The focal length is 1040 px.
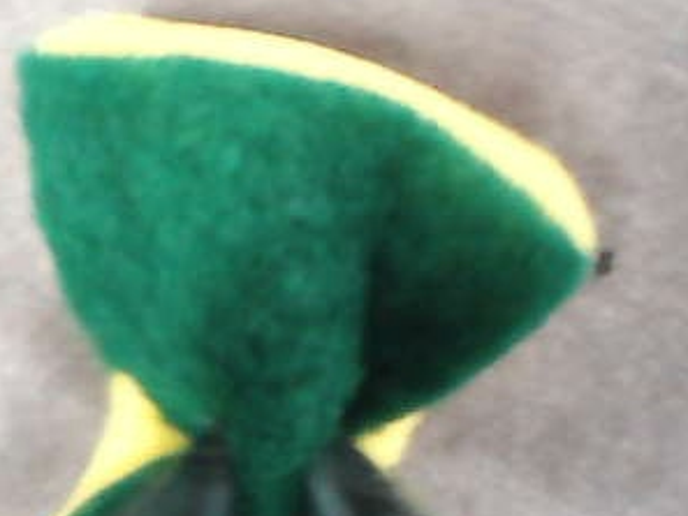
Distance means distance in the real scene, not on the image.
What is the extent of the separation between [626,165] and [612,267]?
0.014 m

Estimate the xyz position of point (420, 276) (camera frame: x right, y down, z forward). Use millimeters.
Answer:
(9, 2, 129)

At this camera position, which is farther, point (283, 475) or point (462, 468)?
point (462, 468)

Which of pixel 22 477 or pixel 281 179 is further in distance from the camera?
pixel 22 477

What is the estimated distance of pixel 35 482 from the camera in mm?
145

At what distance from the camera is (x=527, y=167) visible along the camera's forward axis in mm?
138

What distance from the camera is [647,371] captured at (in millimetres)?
143

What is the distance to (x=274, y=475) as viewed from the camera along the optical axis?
0.119 m

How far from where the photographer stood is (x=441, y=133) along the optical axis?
0.436 ft

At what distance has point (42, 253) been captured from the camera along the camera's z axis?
0.469 feet

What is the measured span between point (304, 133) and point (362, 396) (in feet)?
0.110

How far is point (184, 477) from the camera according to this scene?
0.111 m

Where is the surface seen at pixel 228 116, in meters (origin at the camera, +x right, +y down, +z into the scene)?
(-0.014, -0.018, 0.129)

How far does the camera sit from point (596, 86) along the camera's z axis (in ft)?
0.461

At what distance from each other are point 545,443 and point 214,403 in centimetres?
4.8

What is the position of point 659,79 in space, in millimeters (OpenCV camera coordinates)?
(41, -23, 141)

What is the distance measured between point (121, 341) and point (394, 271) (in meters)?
0.037

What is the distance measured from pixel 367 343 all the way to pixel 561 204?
3.2 centimetres

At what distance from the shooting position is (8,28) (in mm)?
141

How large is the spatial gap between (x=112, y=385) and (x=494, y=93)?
66mm

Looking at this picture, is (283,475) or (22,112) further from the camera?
(22,112)
